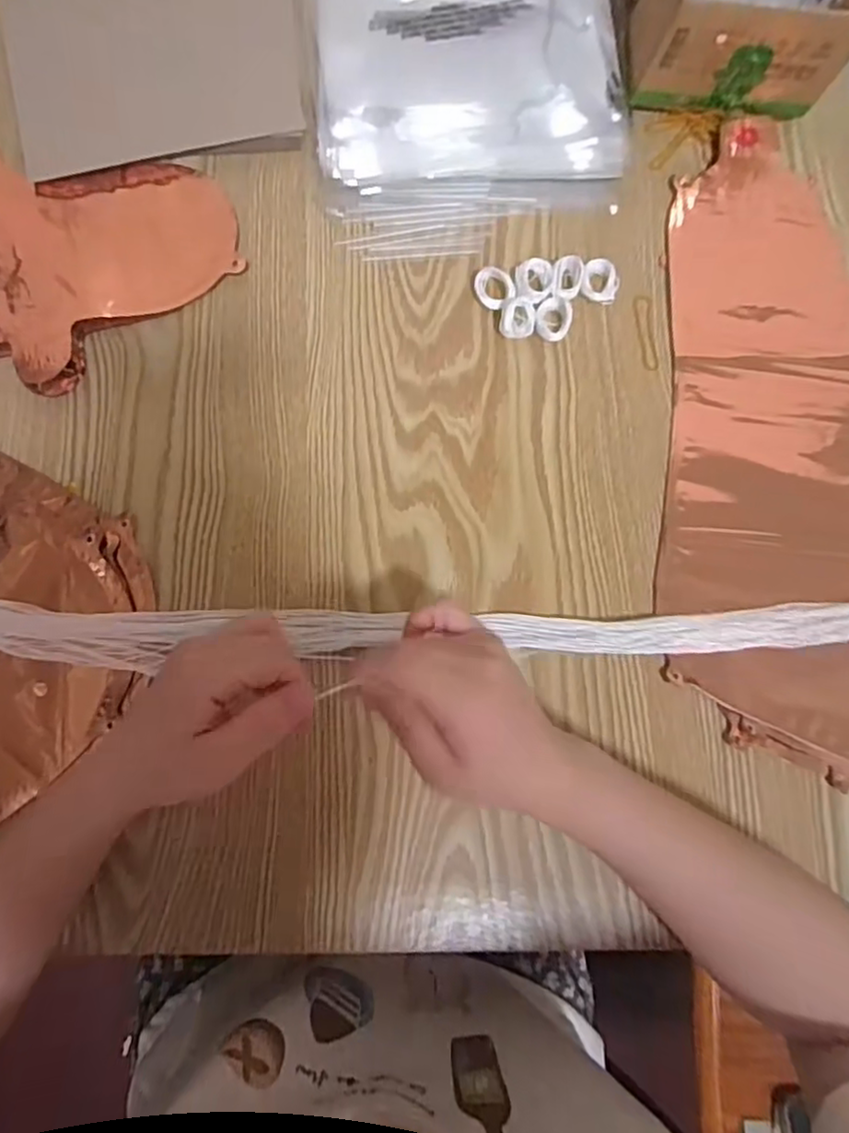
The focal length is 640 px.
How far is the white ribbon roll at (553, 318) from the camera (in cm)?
41.6
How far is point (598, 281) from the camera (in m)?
0.419
